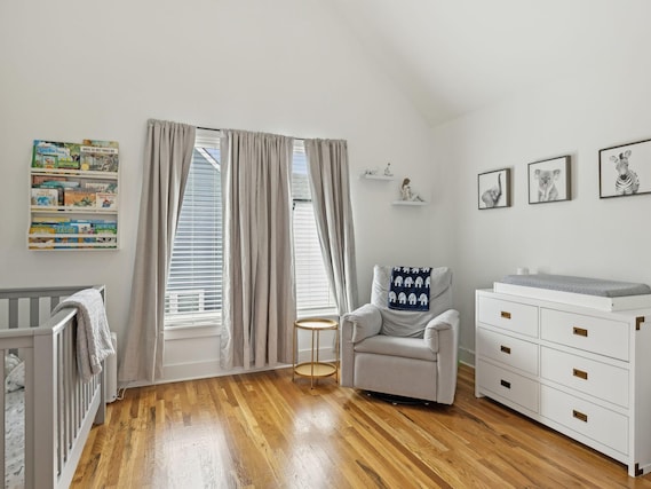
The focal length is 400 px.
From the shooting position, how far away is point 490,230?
3594mm

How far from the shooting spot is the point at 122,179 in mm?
3099

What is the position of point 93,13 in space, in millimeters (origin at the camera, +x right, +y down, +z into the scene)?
(-1762, -1752, 3022)

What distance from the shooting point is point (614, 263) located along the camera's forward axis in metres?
2.58

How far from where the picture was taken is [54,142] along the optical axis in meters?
2.88

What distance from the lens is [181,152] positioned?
3202mm

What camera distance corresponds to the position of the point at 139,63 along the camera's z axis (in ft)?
10.3

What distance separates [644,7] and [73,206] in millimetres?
3824

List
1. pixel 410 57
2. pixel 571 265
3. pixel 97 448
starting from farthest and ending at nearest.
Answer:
pixel 410 57
pixel 571 265
pixel 97 448

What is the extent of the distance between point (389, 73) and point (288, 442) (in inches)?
136

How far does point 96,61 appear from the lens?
302cm

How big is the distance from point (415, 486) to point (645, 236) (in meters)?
1.96

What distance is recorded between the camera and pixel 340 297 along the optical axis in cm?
371

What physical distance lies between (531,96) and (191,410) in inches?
135

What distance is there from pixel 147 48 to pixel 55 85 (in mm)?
728

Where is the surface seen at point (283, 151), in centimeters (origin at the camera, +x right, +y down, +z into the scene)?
(-37, -82, 354)

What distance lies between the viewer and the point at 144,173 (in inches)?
122

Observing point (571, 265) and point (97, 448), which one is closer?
point (97, 448)

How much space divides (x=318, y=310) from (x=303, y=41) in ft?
8.24

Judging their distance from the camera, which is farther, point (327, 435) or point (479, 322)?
point (479, 322)

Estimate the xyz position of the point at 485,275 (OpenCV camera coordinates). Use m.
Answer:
(1.44, 0.28, 3.64)

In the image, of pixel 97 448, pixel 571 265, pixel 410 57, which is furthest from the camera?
pixel 410 57
